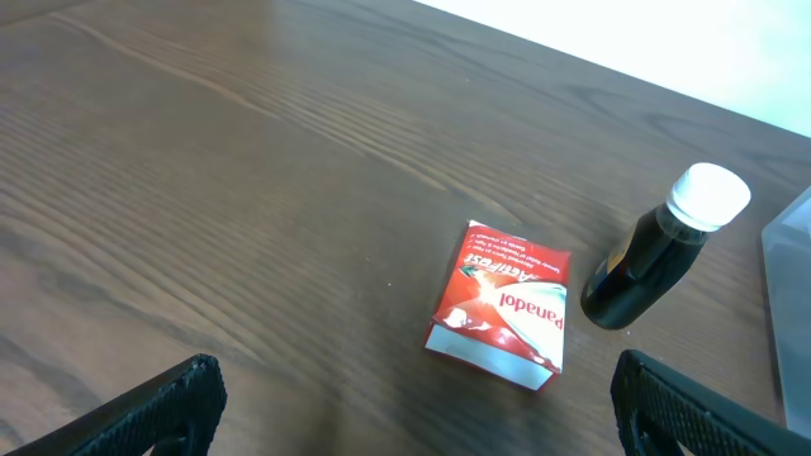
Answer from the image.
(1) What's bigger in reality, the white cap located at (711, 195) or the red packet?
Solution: The red packet
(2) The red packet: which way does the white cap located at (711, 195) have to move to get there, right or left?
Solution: Left
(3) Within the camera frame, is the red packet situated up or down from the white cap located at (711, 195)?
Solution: Down
